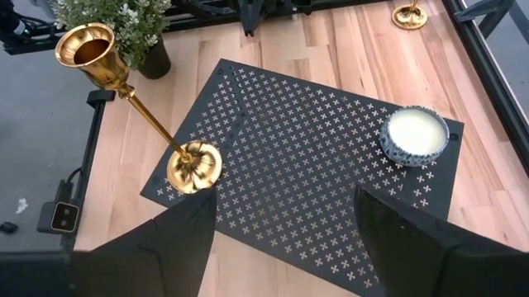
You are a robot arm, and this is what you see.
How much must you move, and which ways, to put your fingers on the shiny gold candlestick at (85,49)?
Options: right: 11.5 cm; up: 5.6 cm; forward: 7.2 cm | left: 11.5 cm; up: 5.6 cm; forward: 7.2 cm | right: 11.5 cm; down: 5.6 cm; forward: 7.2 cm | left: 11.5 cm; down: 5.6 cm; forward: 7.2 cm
left: 11.5 cm; up: 5.6 cm; forward: 7.2 cm
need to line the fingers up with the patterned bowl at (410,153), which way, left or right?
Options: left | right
right
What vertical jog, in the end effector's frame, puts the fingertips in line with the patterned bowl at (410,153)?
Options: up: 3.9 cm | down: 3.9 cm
down: 3.9 cm
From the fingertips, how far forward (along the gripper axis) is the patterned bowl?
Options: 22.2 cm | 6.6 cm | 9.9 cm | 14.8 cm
14.8 cm
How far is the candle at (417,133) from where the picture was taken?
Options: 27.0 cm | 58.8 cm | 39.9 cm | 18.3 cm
27.0 cm
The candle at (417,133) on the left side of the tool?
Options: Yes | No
No
